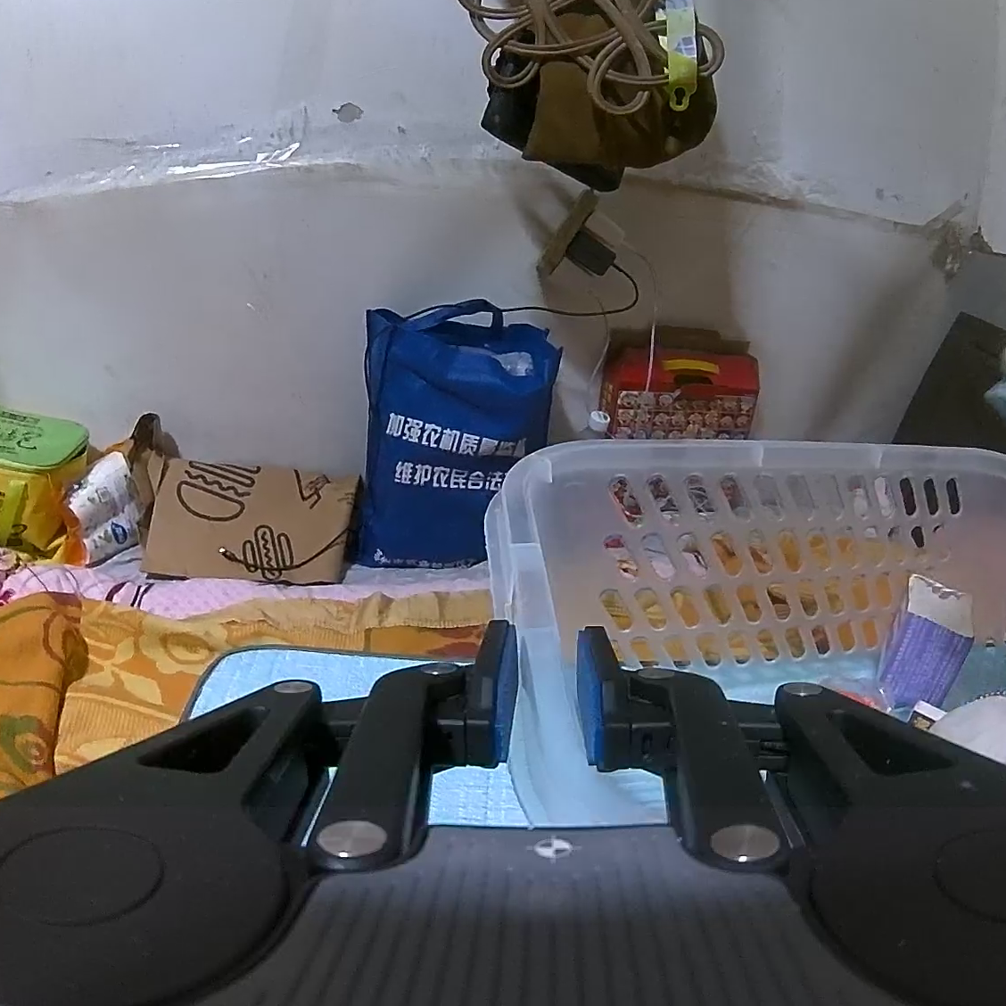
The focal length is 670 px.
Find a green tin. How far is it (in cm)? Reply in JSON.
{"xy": [3, 456], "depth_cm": 66.2}
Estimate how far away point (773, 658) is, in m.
0.285
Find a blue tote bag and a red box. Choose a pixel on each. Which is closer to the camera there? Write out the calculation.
Blue tote bag: pixel (447, 437), depth ≈ 82.5 cm
Red box: pixel (679, 394), depth ≈ 99.8 cm
Comparison: 82.5 < 99.8
Closer to the camera: blue tote bag
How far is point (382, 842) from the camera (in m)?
0.059
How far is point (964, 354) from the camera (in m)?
1.054
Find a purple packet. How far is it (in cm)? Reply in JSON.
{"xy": [925, 640], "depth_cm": 26.0}
